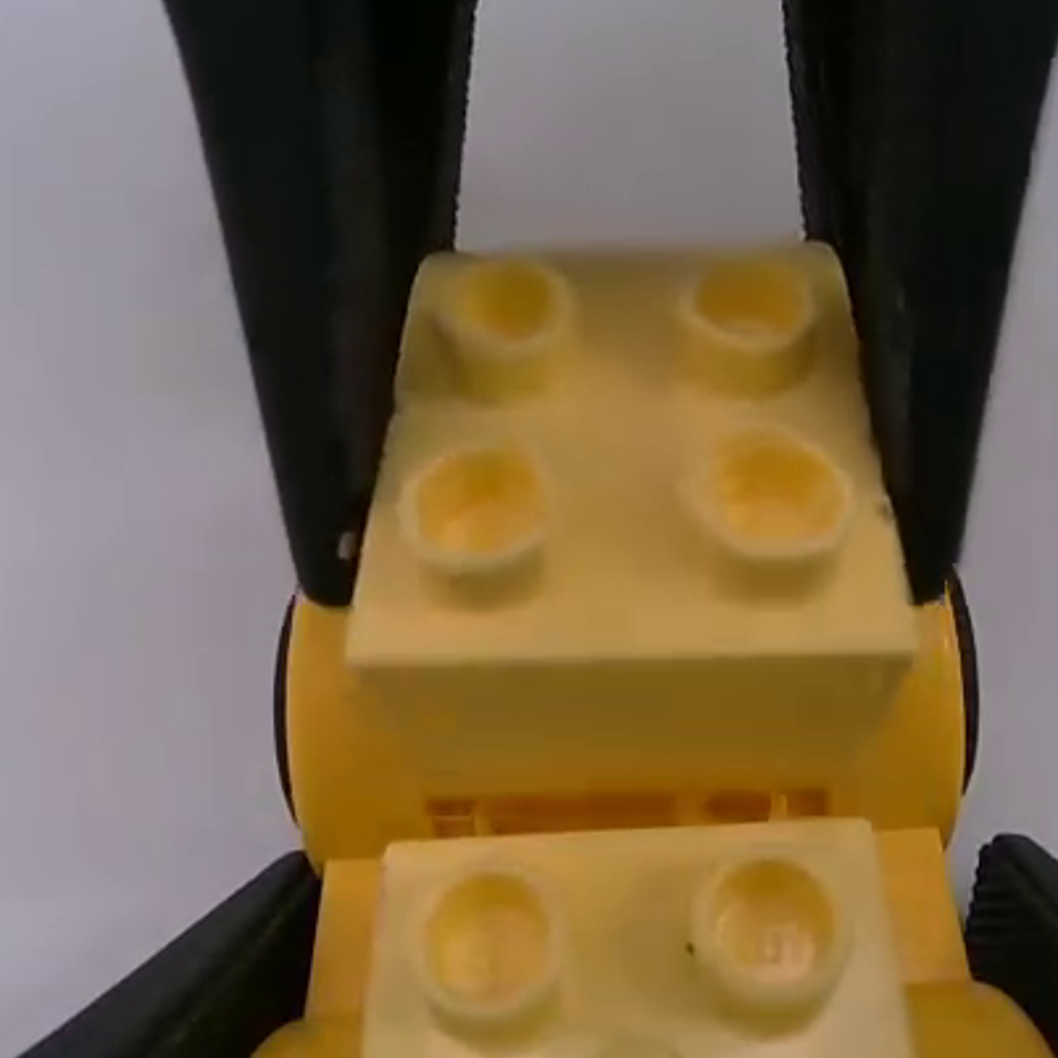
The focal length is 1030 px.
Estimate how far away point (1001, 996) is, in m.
0.07
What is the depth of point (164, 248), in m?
0.17
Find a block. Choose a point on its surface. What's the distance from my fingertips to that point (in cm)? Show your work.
Where the fingertips would meet: at (656, 903), depth ~ 9.5 cm
Block: at (656, 988), depth ~ 6.0 cm
Ahead = object depth - fingertip depth = 6.0 - 9.5 = -3.5 cm
Right of the fingertips ~ 0.0 cm
Down from the fingertips ~ -0.8 cm
Distance = sqrt(ahead**2 + right**2 + down**2) = sqrt((-3.5)**2 + 0.0**2 + (-0.8)**2) = 3.6 cm
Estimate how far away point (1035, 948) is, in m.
0.07
